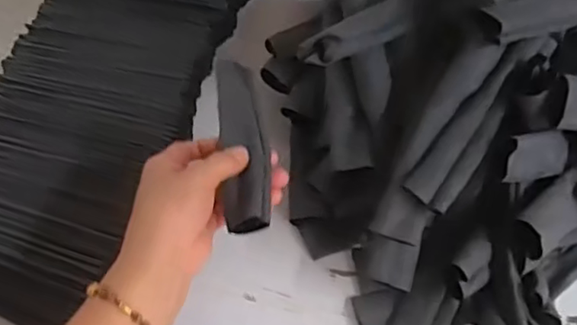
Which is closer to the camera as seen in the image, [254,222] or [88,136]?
[254,222]

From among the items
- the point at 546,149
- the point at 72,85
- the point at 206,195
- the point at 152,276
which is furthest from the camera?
the point at 72,85

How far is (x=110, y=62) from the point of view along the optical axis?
0.607 metres

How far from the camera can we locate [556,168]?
50.6cm

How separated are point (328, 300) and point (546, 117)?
220 millimetres

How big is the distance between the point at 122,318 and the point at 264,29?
0.405m

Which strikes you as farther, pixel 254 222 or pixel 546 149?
pixel 546 149

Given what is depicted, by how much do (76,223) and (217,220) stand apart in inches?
5.31

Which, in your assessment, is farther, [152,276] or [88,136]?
[88,136]

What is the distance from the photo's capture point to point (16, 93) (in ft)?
1.865

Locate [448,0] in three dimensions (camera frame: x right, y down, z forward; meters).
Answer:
(0.128, -0.132, 0.504)

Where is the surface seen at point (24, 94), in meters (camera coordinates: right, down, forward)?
(-0.257, -0.066, 0.570)

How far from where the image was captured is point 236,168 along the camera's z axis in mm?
462

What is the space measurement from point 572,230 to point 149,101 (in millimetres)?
379

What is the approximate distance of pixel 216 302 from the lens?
0.508 metres

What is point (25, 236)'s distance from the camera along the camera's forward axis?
50.6cm

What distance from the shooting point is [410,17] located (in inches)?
20.79

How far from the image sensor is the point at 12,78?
1.909 ft

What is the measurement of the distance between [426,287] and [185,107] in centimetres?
27.3

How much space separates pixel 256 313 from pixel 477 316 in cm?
17.3

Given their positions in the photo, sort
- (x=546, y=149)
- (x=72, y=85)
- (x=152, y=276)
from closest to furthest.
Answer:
1. (x=152, y=276)
2. (x=546, y=149)
3. (x=72, y=85)

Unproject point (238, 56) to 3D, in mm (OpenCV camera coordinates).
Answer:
(-57, -116, 660)

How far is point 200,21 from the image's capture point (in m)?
0.619
